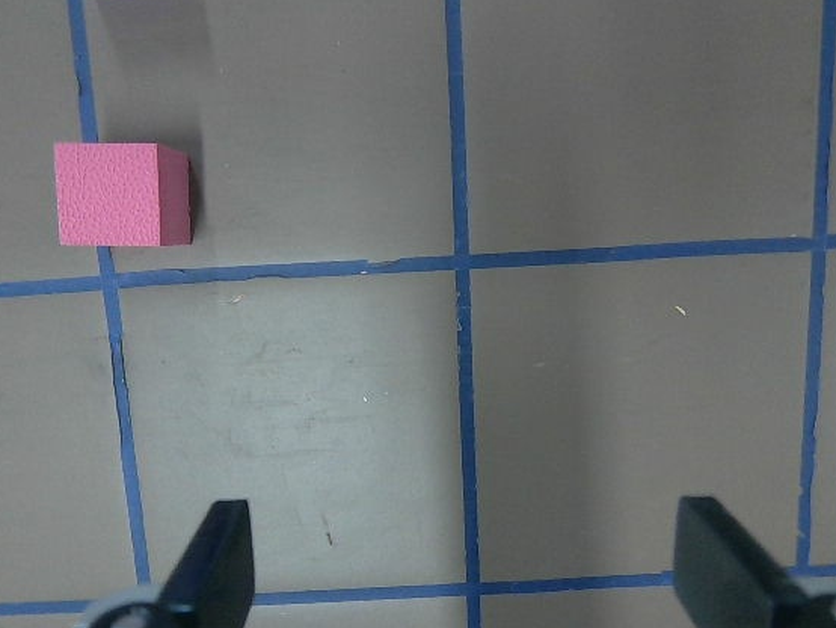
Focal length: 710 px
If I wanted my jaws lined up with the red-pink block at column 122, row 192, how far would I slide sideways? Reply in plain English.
Centering the tool tip on the red-pink block at column 122, row 192 calls for a sideways translation of 7.3 inches left.
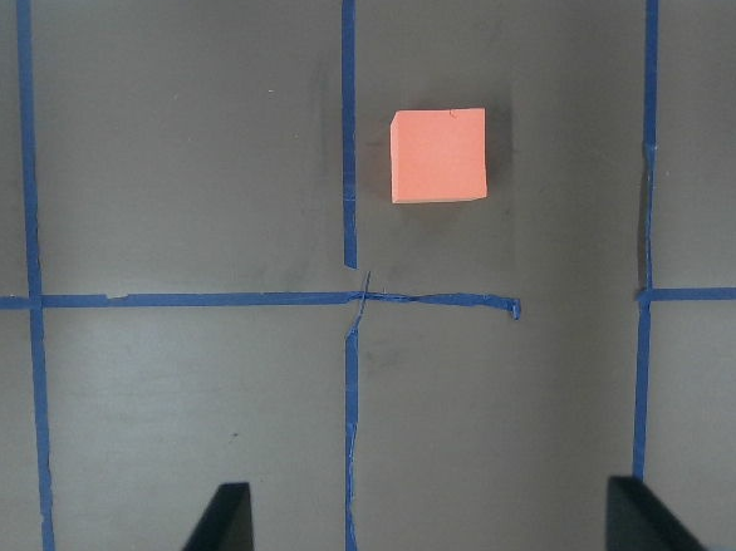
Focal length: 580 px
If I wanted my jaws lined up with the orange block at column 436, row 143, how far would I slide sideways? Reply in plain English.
Centering the tool tip on the orange block at column 436, row 143 calls for a sideways translation of 0.9 inches right.
